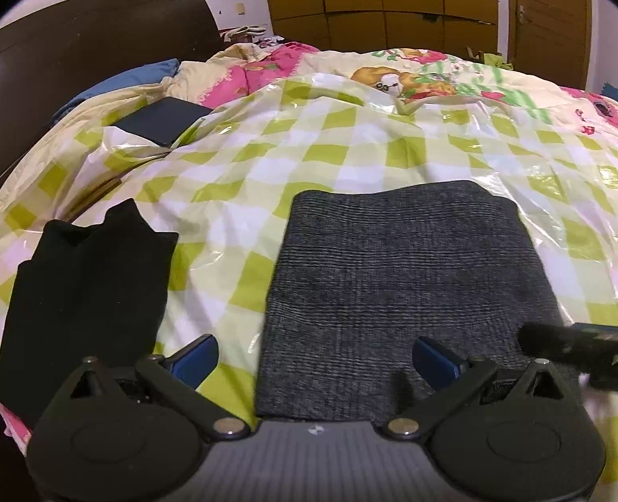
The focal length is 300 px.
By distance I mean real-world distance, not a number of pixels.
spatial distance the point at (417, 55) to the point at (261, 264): 0.97 meters
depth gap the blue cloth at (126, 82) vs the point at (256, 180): 0.19 meters
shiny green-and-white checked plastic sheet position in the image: (352, 151)
